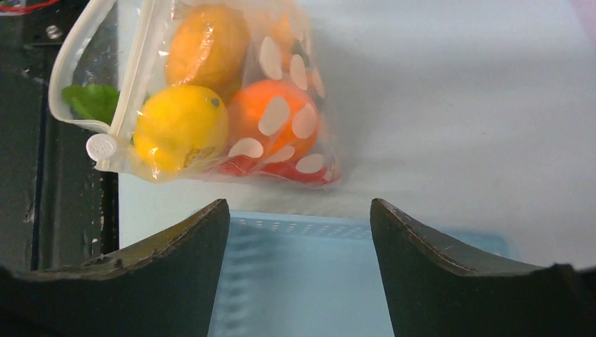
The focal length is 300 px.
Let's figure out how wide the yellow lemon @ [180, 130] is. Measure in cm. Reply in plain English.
5.8 cm wide.
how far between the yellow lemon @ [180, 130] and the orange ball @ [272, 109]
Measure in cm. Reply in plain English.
About 6.5 cm, straight-line.
